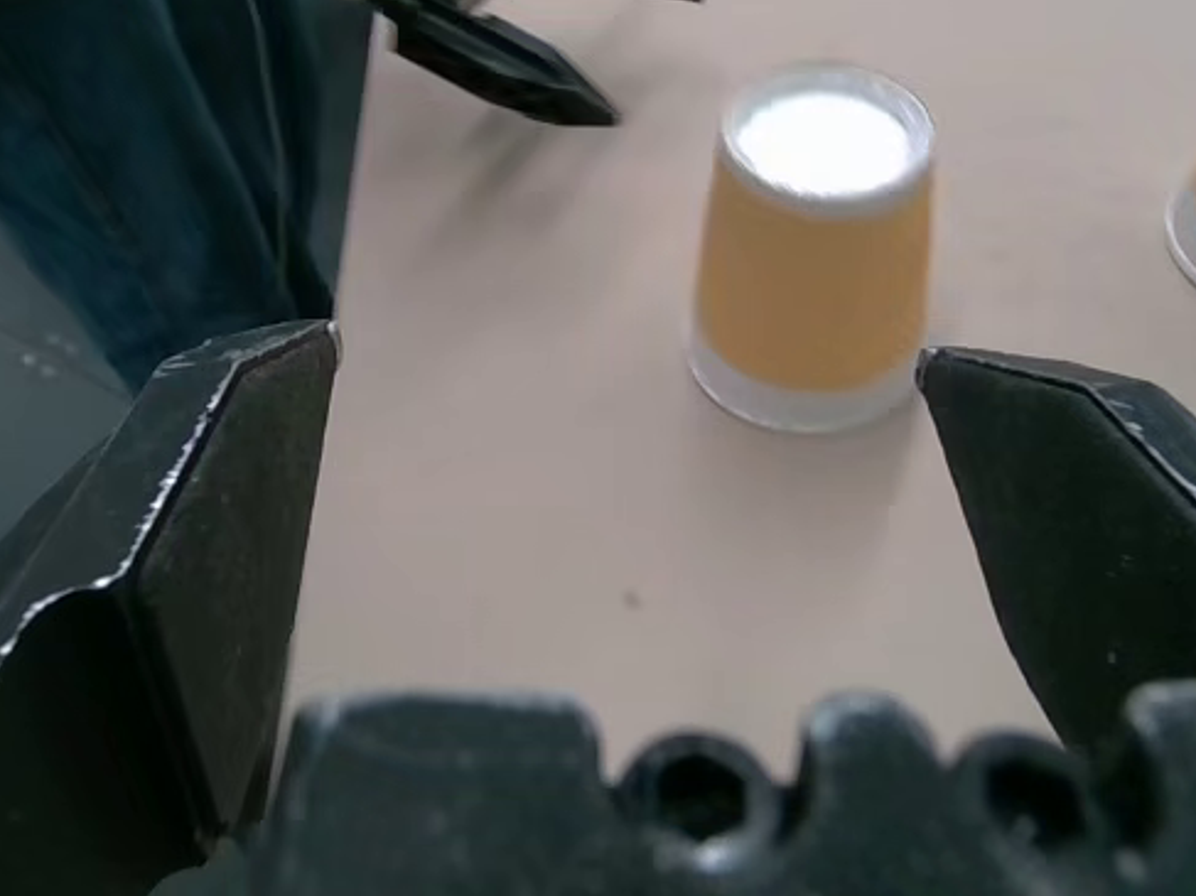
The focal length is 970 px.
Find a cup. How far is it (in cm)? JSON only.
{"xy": [811, 290], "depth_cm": 24.3}
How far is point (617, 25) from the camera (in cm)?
42.0
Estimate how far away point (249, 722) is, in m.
0.072
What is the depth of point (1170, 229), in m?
0.315
